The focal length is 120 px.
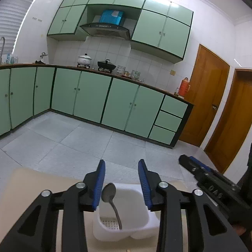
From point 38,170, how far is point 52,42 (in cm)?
228.8

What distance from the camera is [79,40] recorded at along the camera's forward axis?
1719 mm

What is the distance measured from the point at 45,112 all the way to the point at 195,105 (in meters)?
2.68

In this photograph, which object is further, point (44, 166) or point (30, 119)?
point (30, 119)

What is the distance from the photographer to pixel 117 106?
1607 mm

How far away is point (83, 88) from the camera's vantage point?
155.0cm

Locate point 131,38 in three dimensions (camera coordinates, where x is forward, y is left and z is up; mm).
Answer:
(1329, -86, 1210)

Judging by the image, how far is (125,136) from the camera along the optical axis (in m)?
1.71

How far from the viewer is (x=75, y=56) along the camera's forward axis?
1.84 metres

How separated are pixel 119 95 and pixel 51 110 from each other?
3.848 feet

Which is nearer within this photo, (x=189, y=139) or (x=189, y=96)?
(x=189, y=96)

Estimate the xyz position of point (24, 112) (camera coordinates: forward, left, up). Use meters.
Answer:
(1.082, 1.263, 0.197)

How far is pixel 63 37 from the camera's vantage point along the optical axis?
148.6 centimetres

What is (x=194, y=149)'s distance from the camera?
2079 millimetres

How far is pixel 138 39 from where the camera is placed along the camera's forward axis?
1.32 metres

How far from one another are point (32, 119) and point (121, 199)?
1.76 metres

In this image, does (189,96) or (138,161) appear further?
(189,96)
